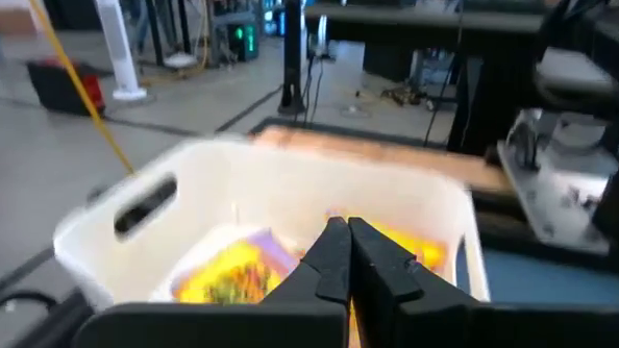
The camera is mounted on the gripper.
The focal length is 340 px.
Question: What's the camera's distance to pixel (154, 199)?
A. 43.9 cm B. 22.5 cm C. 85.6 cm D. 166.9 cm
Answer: B

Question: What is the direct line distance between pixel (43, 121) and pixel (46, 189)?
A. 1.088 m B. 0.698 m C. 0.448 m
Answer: A

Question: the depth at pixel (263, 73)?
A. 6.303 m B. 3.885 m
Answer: B

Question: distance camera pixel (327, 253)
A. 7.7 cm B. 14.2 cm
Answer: A

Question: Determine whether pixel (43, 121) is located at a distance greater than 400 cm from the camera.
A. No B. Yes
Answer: A

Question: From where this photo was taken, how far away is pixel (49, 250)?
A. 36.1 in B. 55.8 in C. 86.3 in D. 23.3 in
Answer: B

